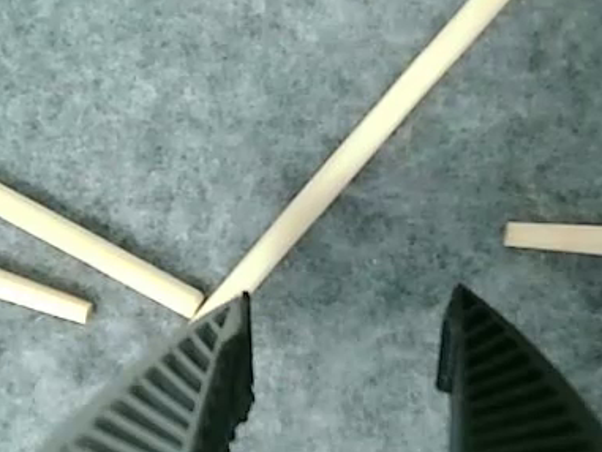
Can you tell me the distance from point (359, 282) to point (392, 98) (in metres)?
0.036

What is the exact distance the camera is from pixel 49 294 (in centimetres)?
14.4

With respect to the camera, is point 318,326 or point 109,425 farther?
point 318,326

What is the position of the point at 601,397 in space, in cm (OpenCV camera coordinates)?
(5.9, 3.4, 13.9)

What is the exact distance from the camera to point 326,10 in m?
0.136

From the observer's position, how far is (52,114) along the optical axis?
0.469 ft

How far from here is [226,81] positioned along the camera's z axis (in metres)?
0.139

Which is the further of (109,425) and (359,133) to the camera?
(359,133)

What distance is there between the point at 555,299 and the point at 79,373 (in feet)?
0.319

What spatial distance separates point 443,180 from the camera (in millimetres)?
137

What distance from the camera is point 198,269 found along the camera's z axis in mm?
144

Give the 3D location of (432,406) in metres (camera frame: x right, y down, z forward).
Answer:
(0.026, 0.036, 0.142)

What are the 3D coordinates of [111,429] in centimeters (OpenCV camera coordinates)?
(-2.5, 2.7, 9.5)

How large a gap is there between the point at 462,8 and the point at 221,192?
5.7 cm

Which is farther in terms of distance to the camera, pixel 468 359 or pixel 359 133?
pixel 359 133

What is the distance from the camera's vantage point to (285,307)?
0.143m

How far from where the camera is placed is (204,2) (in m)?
0.138

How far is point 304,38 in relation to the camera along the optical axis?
13.7cm

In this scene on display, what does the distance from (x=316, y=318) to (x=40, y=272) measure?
5.7cm

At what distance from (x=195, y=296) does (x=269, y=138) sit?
0.112ft
